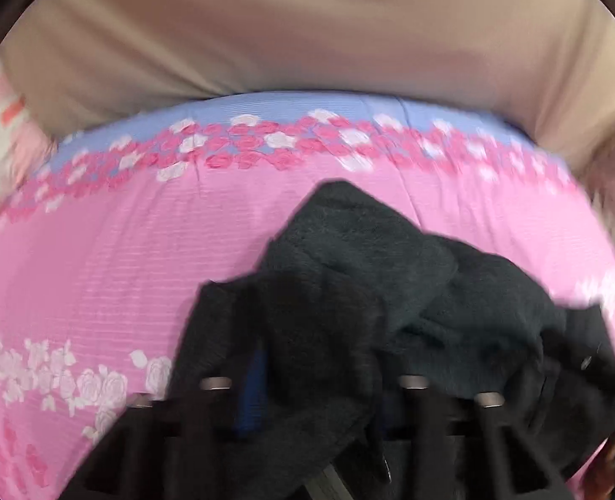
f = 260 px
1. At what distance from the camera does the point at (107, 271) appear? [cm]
About 16.8 centimeters.
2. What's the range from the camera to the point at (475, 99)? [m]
About 0.365 meters.
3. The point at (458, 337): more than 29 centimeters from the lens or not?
No.
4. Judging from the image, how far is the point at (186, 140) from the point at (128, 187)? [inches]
About 3.7 inches.
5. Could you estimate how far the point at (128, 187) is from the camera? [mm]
About 223 millimeters.
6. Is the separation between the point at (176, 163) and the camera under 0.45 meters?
Yes.
